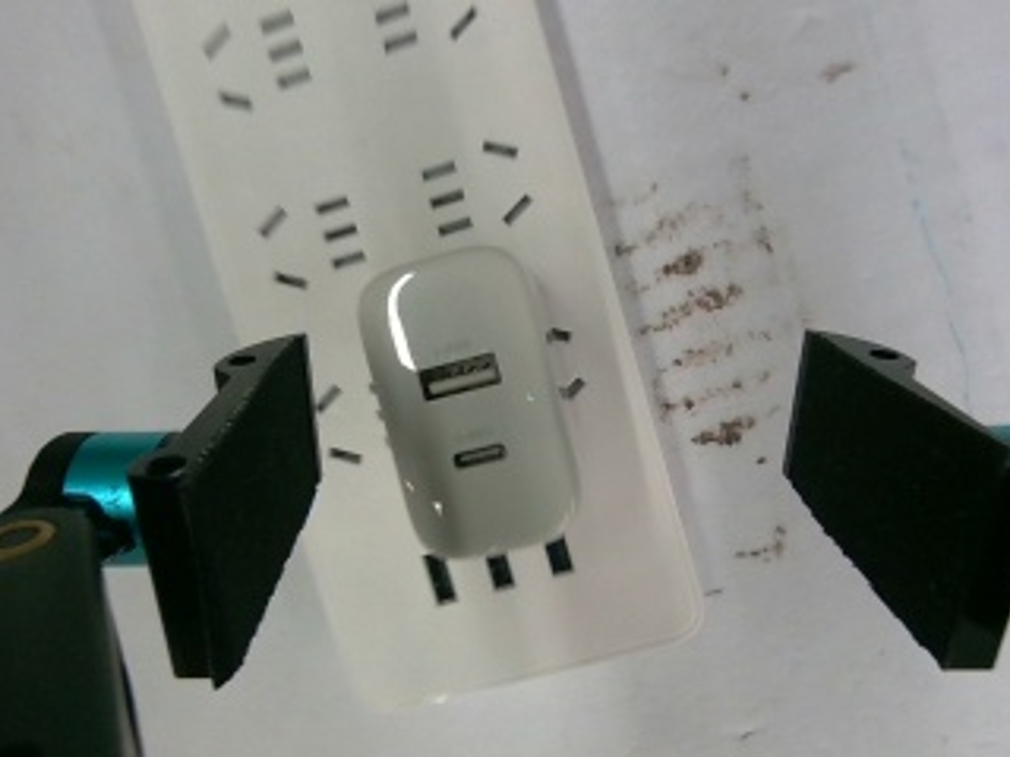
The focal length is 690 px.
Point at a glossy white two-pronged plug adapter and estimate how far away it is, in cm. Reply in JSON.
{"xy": [449, 316], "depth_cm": 13.8}
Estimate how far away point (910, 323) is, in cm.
17.3
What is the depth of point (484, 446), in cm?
14.0
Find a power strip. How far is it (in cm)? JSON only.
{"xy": [370, 127], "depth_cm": 15.1}
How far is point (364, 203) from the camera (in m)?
0.152
